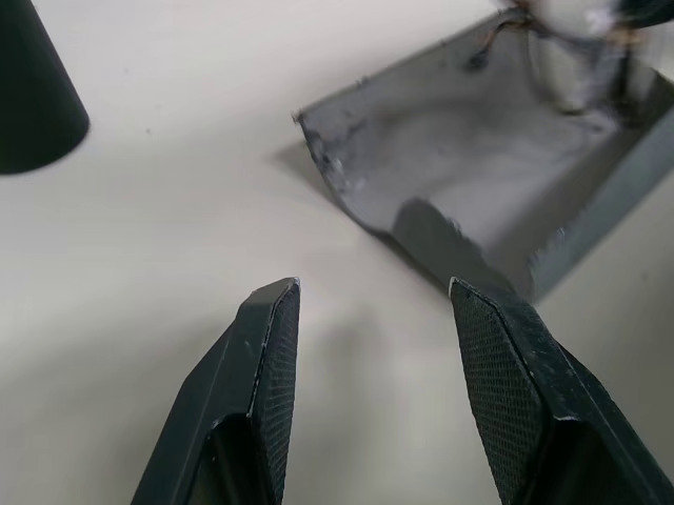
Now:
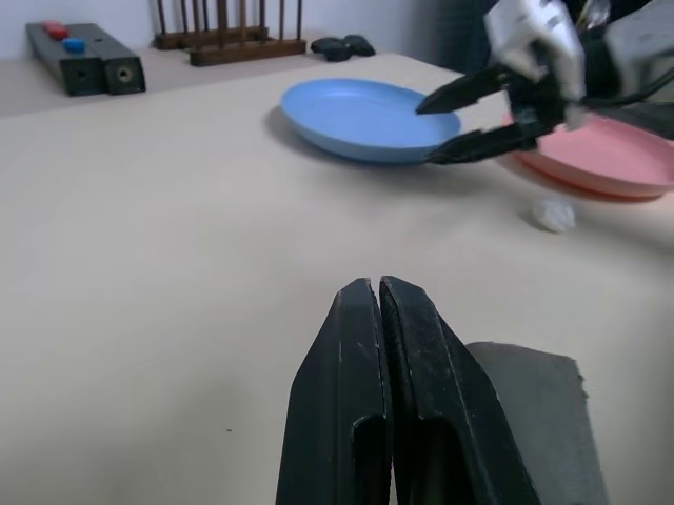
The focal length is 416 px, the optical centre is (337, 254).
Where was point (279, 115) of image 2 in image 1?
out of view
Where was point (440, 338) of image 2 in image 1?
on the gripper
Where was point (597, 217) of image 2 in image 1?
out of view
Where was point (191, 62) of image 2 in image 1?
out of view
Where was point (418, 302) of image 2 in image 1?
on the gripper
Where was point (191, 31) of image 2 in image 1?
out of view
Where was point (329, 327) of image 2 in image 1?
on the gripper
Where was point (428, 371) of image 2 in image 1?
on the gripper
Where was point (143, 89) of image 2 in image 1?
out of view
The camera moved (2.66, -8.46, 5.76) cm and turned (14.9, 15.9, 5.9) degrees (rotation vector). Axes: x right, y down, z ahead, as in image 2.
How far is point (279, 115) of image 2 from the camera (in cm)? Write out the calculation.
In image 1: out of view, so can't triangulate
Depth by eye ≈ 45.1 cm
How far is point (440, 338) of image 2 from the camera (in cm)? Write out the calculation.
In image 1: it moves with the camera, so can't triangulate
Depth by eye ≈ 7.2 cm
